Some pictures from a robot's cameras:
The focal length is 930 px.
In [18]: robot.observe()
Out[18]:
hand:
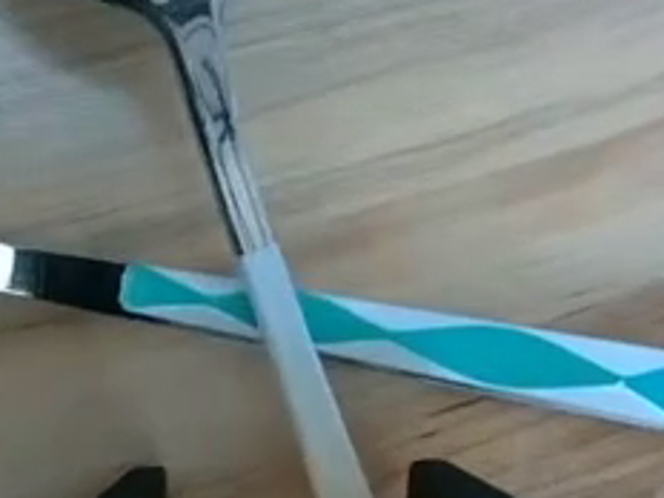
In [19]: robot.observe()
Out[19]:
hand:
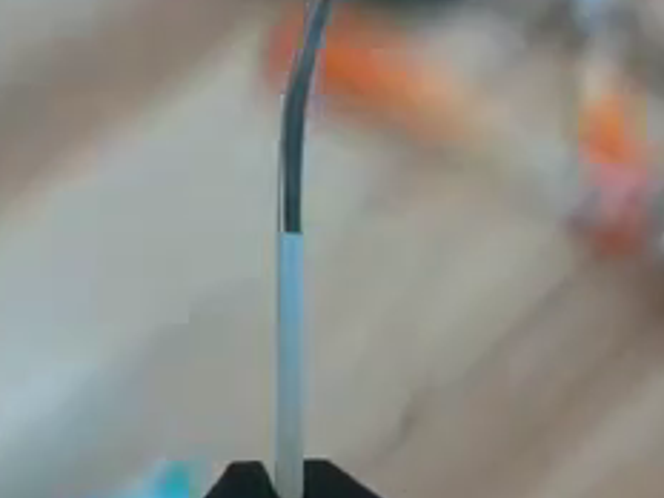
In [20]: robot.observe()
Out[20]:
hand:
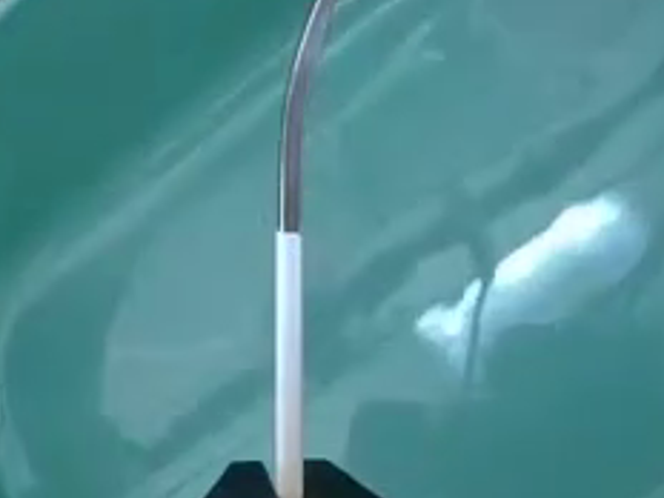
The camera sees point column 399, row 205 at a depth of 0.24 m.
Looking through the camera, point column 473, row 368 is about 0.23 m away.
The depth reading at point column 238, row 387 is 0.24 m.
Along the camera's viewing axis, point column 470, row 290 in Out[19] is 0.23 m out.
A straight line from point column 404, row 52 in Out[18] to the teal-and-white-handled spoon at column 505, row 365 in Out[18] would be 0.04 m long.
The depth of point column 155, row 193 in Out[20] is 0.25 m.
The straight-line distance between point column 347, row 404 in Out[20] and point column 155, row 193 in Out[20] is 0.08 m.
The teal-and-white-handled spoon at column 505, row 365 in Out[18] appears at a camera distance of 0.11 m.
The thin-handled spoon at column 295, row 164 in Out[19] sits 0.23 m from the camera.
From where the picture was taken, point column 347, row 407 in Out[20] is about 0.23 m away.
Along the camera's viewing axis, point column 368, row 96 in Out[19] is 0.24 m out.
